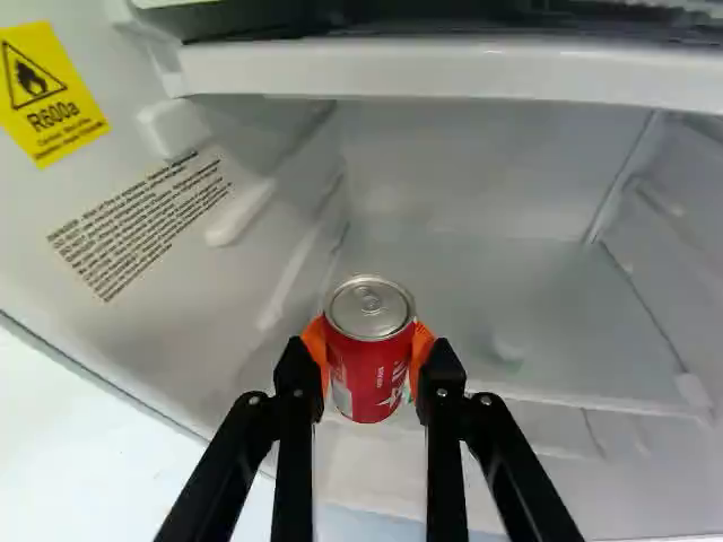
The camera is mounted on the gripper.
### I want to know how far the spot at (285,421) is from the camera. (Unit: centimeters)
11.3 cm

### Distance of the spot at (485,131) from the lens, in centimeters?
33.3 cm

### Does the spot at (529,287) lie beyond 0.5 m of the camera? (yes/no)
no

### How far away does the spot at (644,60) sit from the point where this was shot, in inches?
3.2 in

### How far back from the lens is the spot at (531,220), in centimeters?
39.9 cm

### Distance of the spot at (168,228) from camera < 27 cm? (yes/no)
yes

